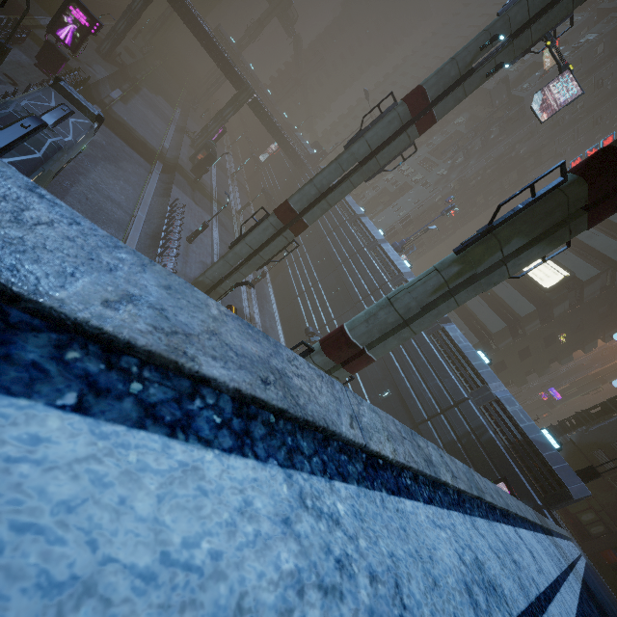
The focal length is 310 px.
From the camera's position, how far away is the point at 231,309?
16.3 metres

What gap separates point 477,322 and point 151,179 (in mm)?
36910

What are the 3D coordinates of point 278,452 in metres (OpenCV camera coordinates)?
(-0.08, 0.37, 0.80)

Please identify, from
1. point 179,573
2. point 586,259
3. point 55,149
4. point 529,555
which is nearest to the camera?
point 179,573

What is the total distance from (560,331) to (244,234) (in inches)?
1427

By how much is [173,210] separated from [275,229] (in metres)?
14.2

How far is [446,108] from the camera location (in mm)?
16625

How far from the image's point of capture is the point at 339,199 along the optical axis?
1872 centimetres

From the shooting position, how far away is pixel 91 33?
23.7 metres

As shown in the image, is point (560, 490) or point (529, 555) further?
point (560, 490)

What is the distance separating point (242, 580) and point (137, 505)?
0.69ft

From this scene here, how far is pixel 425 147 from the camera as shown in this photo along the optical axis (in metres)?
57.6

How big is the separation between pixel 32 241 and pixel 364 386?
24920 mm

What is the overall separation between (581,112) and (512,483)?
199 ft

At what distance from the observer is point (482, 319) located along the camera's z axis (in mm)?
32625

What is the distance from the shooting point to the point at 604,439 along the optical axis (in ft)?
73.9

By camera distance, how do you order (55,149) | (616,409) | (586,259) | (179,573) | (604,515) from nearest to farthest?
1. (179,573)
2. (55,149)
3. (604,515)
4. (616,409)
5. (586,259)

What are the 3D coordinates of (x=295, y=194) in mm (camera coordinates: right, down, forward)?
(-766, -6723, 18156)

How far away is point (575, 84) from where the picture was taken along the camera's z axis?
145 ft

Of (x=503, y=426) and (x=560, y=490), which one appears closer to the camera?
(x=560, y=490)

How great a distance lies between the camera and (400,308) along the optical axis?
1016cm

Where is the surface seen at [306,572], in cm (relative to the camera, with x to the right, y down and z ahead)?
(0, 52, 60)

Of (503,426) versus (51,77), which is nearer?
(503,426)
